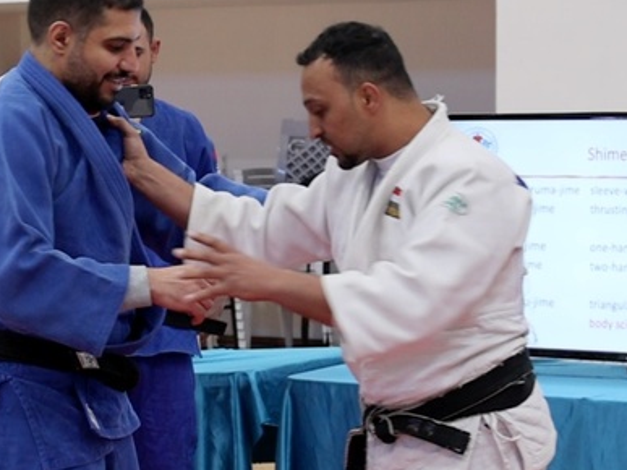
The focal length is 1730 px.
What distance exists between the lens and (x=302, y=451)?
4.41 meters

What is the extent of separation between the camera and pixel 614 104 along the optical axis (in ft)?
24.5

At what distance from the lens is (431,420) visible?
2709mm

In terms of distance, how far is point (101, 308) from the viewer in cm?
279

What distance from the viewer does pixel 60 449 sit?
9.37ft

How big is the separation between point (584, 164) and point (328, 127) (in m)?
1.98

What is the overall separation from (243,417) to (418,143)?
6.27 feet

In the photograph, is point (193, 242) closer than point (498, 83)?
Yes

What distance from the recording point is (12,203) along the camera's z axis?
2.74 metres

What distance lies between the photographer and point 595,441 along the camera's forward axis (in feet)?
13.4

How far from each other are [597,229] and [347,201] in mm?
1825

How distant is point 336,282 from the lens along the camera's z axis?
2615 millimetres

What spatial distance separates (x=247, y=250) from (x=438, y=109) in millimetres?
431

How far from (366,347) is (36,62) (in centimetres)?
78

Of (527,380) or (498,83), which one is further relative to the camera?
(498,83)

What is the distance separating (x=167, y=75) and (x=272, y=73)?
915 mm

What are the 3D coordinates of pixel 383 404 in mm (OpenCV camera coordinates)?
(112, 274, 2785)

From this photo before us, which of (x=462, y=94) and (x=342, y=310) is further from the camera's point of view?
(x=462, y=94)

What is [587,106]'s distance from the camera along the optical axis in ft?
24.8

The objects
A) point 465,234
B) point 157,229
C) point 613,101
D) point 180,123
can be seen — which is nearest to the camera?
point 465,234

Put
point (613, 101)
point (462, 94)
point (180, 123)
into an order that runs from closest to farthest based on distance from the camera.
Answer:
point (180, 123), point (613, 101), point (462, 94)

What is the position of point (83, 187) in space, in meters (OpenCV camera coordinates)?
(-0.39, -0.08, 2.93)

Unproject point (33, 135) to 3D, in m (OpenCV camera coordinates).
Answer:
(-0.45, -0.16, 2.82)
